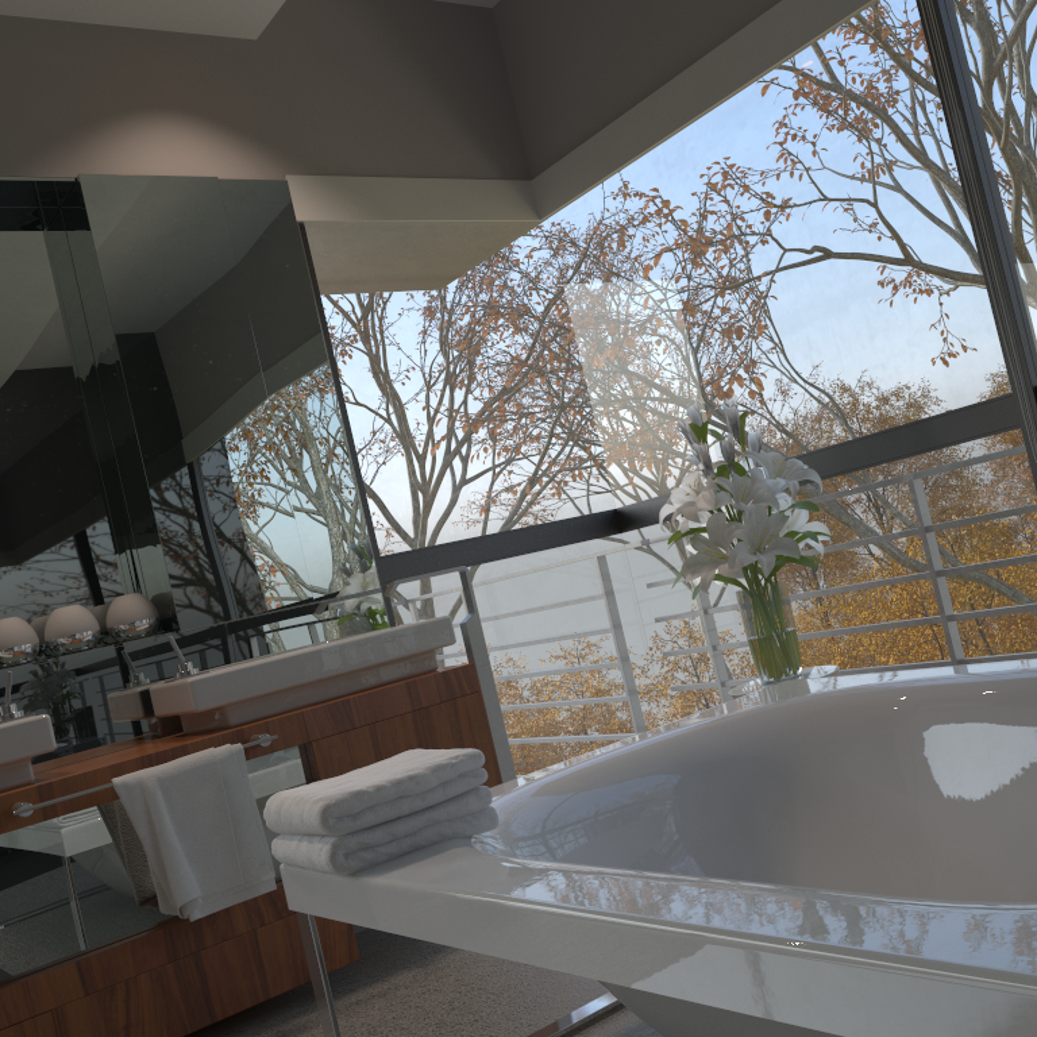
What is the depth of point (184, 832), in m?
2.748
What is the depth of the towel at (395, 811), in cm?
211.2
